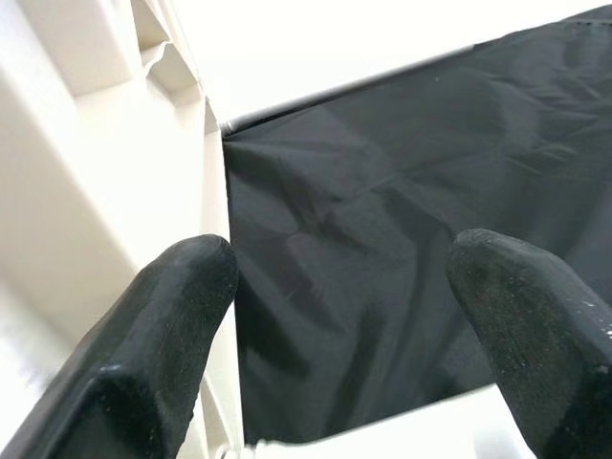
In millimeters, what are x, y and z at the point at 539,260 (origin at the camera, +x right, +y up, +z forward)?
(43, -6, 72)

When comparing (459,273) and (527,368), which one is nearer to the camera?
(527,368)

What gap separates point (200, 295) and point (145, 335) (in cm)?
1.8

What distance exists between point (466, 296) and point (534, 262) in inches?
0.95

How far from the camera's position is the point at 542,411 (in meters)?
0.066

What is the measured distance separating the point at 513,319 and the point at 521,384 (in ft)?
0.040

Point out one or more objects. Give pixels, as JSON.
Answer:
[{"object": "leg", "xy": [382, 436]}]

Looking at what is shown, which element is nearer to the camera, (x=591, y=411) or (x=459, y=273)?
(x=591, y=411)

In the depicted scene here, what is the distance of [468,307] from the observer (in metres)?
0.093

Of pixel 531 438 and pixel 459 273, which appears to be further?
pixel 459 273

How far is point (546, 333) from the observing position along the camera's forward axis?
0.064 m

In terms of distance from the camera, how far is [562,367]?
0.061m

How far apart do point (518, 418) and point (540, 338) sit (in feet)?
0.066

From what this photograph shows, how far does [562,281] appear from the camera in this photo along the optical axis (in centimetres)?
6.7

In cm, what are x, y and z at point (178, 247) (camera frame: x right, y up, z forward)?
(-2.9, -0.4, 8.5)

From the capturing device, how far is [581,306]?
0.202 feet

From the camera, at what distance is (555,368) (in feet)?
0.205

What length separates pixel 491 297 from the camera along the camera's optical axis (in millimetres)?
81
